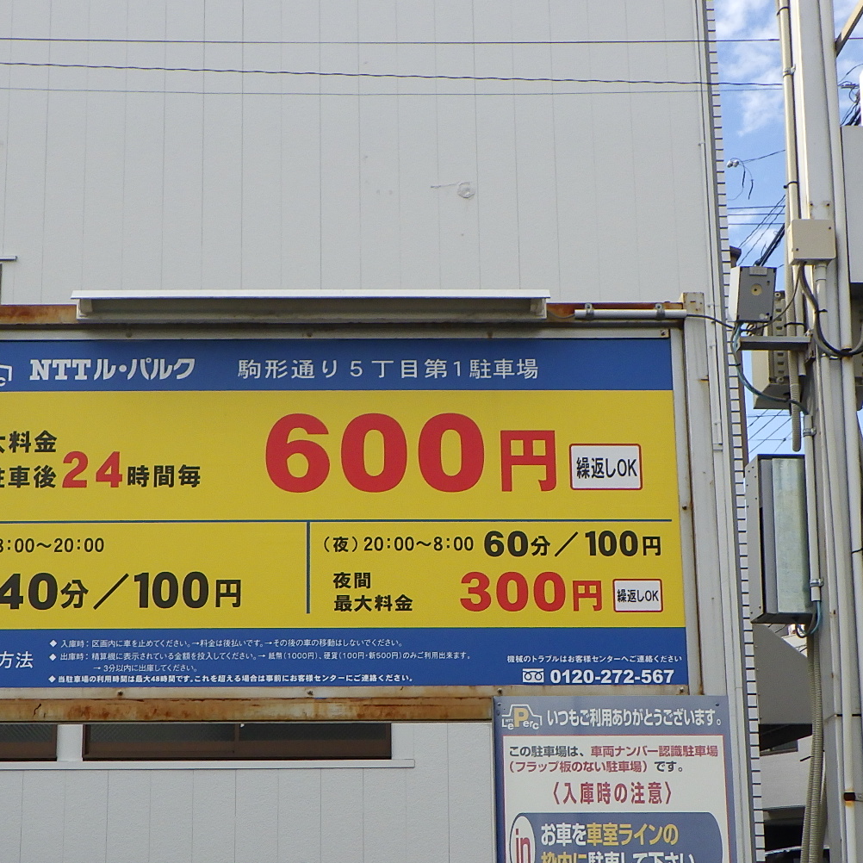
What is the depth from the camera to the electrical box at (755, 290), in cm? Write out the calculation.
Edge pixels: (755, 265), (755, 322)
Actual size across the view ≈ 16.0 cm
Apparent size = 322 − 265 = 57 px
Focal length ≈ 1430 px
Distance from the camera = focal length × actual size / apparent size = 1430 × 16.0 / 57 = 401.4 cm
